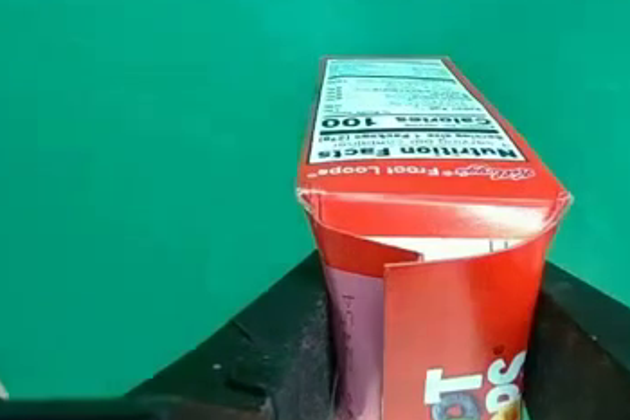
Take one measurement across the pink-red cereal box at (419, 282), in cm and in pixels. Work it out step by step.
Physical size ≈ 3.2 cm
Edge pixels: (324, 282), (540, 282)
Size in the image = 540 − 324 = 216 px
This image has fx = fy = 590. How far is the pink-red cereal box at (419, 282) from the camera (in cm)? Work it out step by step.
Distance = focal length × physical size / size in the image = 590 × 3.2 / 216 = 8.7 cm
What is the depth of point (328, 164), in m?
0.095
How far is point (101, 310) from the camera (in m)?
0.284
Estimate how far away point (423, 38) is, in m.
0.241
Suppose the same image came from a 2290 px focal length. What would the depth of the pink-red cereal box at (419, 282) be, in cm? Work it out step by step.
Distance = focal length × physical size / size in the image = 2290 × 3.2 / 216 = 33.9 cm
